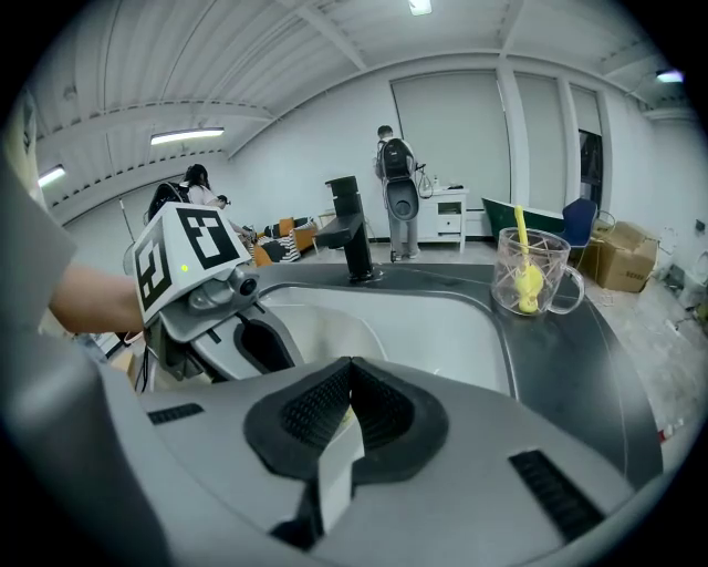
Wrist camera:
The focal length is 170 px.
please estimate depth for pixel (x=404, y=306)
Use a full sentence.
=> Seen from the camera, pixel (x=404, y=306) lies at a depth of 0.264 m.
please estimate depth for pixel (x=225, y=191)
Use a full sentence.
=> Seen from the camera, pixel (x=225, y=191) lies at a depth of 3.375 m.
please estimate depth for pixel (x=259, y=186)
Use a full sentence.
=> Seen from the camera, pixel (x=259, y=186) lies at a depth of 3.296 m.
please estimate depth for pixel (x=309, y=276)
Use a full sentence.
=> Seen from the camera, pixel (x=309, y=276) lies at a depth of 0.395 m.
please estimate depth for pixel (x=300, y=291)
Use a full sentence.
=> Seen from the camera, pixel (x=300, y=291) lies at a depth of 0.372 m.
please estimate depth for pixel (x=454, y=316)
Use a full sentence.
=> Seen from the camera, pixel (x=454, y=316) lies at a depth of 0.221 m.
